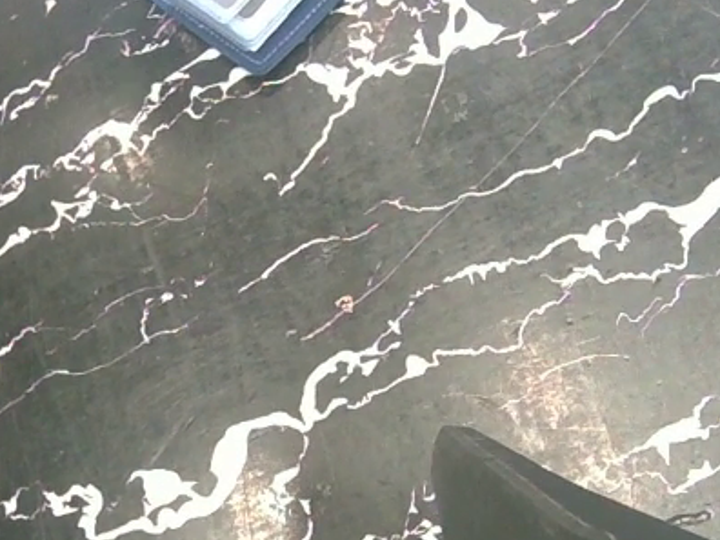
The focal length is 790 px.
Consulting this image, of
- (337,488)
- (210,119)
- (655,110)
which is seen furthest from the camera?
(210,119)

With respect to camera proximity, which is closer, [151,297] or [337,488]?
[337,488]

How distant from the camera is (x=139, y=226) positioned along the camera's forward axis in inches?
11.60

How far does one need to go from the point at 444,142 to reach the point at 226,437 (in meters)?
0.127

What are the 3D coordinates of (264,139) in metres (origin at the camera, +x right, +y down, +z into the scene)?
(-0.037, -0.049, 0.298)

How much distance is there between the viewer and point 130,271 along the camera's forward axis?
0.951ft

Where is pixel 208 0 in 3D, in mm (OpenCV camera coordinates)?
(-58, -102, 302)

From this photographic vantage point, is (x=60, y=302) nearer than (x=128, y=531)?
No

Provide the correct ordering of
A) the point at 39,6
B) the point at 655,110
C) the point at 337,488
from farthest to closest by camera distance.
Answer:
1. the point at 39,6
2. the point at 655,110
3. the point at 337,488

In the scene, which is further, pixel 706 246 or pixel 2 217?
pixel 2 217

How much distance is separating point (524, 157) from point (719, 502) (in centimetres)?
12.3

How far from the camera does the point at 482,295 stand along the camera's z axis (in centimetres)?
27.0

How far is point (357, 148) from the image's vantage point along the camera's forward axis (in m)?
0.292

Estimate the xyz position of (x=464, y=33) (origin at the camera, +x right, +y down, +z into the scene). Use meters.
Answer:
(0.035, -0.083, 0.299)

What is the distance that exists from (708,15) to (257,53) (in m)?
0.151

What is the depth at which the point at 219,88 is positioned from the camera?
1.008ft

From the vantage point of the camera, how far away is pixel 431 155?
28.7cm

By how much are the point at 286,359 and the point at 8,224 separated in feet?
0.427

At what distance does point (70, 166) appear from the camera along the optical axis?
12.08 inches

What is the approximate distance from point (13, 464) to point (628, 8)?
270 mm

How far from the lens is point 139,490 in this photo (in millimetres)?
265

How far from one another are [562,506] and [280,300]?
0.186 meters

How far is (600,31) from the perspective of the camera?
0.959 ft
